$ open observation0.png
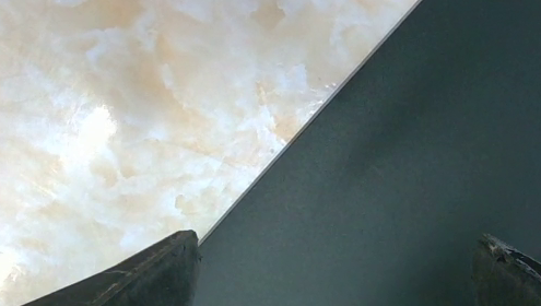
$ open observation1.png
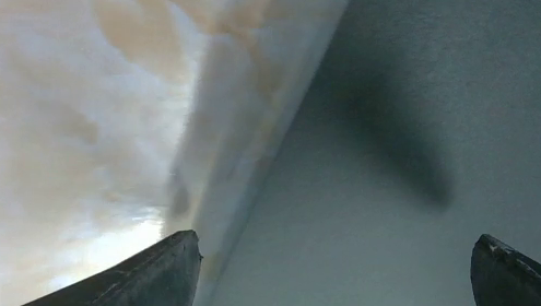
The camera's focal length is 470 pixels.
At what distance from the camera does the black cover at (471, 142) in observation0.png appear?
211 mm
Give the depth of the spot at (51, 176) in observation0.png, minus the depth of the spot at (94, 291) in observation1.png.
89 mm
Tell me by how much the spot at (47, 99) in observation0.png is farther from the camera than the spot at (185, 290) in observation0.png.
35 mm
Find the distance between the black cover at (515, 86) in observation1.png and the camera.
159 mm
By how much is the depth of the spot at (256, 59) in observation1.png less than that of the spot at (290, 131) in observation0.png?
52 mm
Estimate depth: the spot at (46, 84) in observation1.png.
126 mm
